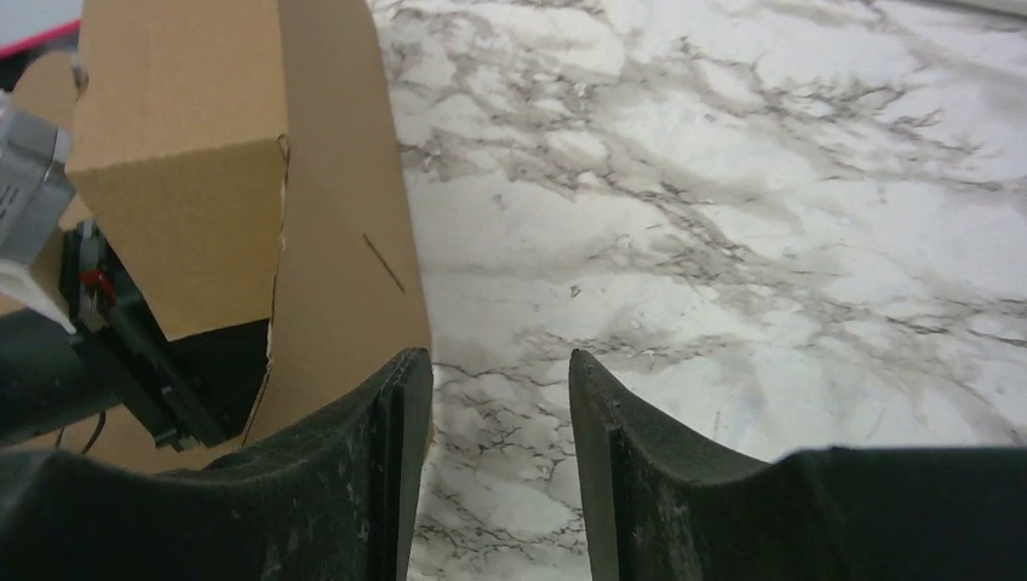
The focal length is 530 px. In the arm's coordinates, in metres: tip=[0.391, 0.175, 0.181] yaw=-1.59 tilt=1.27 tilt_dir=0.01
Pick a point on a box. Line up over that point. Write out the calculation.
Box: pixel (236, 172)
Spot straight below the gripper: (538, 437)
Gap right in the image: about -0.076 m
Gap up in the image: about 0.053 m
Image right, in the arm's axes = (cos(yaw), sin(yaw)) = (cos(-1.59), sin(-1.59)) = (-0.019, -1.000)
Image up, in the arm's axes = (-sin(yaw), cos(yaw)) = (1.000, -0.019)
Move = gap right * image right + gap up * image up = -0.076 * (-0.019, -1.000) + 0.053 * (1.000, -0.019) = (0.054, 0.075) m
New position = tip + move = (0.391, 0.175) + (0.054, 0.075) = (0.445, 0.250) m
Length of the move = sqrt(0.054^2 + 0.075^2) = 0.092 m
Lined up before moving (within 0.02 m)? 0.092 >= 0.02, so no
